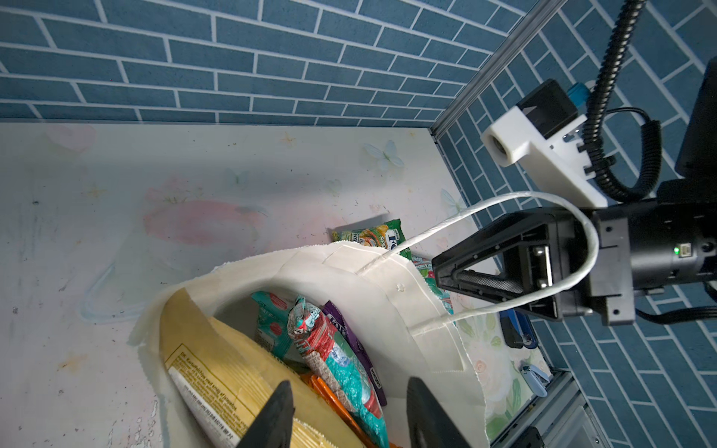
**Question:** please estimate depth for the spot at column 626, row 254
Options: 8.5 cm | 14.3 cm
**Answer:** 14.3 cm

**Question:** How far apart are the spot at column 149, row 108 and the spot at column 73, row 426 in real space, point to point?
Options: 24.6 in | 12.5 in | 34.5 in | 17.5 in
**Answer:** 17.5 in

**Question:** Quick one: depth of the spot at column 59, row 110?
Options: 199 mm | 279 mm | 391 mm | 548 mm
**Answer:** 391 mm

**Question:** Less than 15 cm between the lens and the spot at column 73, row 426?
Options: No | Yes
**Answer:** No

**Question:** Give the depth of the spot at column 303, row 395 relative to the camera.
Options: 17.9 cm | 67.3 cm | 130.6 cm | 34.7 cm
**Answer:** 17.9 cm

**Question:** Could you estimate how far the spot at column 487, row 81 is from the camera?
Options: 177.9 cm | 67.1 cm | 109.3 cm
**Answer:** 67.1 cm

